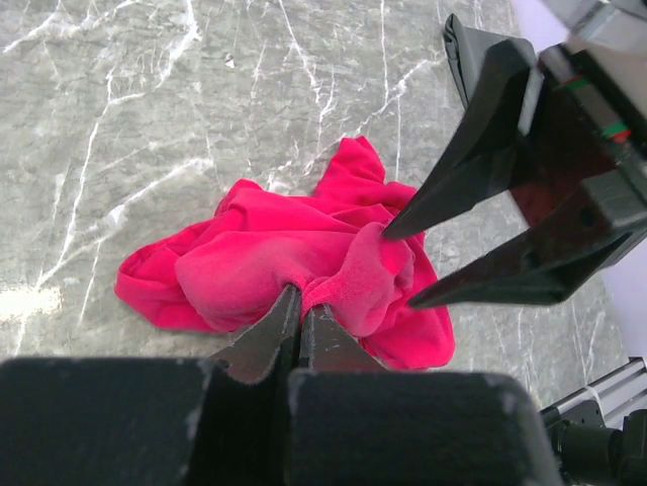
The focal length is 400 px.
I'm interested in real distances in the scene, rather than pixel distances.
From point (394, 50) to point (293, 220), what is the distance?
1.171 feet

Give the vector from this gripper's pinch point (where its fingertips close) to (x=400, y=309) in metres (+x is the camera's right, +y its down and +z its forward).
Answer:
(0.070, 0.034, 0.175)

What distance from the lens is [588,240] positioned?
0.137 metres

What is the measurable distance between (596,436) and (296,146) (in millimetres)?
457

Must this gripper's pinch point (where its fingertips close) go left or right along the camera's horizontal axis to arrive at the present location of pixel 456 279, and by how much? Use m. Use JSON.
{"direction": "right", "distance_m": 0.073}

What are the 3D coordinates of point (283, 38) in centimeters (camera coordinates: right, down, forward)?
(-4.1, -22.2, 42.3)

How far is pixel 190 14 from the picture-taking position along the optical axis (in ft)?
1.213

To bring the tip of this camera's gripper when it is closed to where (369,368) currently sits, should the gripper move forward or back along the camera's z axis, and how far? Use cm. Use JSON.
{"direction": "back", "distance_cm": 7.3}

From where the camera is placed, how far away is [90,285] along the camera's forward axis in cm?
27.1

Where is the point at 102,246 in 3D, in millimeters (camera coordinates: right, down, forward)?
(-157, 1, 281)

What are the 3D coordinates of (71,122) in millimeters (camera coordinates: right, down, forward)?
(-187, -92, 291)

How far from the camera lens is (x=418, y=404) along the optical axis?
0.032 meters

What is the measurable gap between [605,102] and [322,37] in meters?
0.380

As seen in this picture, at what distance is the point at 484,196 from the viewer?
0.231 meters

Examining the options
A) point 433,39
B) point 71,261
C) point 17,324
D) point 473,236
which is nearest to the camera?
point 17,324

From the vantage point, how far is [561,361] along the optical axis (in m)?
0.531

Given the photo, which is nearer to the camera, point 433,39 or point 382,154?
point 382,154

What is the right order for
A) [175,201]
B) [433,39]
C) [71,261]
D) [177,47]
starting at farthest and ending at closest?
[433,39] > [177,47] > [175,201] > [71,261]

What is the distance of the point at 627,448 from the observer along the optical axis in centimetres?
39.7

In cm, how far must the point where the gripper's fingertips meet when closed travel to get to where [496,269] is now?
9.1

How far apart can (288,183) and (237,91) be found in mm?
100

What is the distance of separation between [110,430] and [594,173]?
17.0 cm

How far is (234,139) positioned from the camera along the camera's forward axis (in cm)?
35.9

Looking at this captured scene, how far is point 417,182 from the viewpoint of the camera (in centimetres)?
47.2

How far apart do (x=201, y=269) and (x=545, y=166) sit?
0.608 feet

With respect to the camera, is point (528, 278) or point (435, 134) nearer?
point (528, 278)

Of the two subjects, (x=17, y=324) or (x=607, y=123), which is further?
(x=17, y=324)
